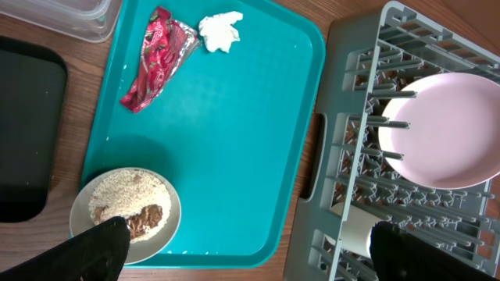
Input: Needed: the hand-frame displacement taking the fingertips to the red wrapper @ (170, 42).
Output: 10.1 cm left / 4.4 cm up / 27.0 cm forward.
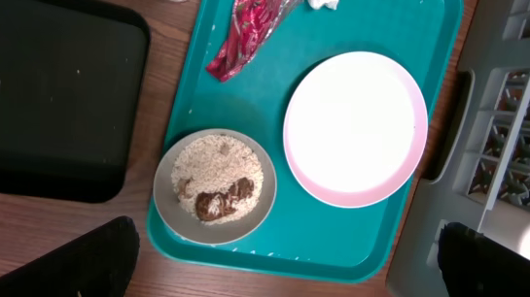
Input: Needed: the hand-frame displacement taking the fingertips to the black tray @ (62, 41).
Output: 22.2 cm left / 1.0 cm up / 23.8 cm forward.
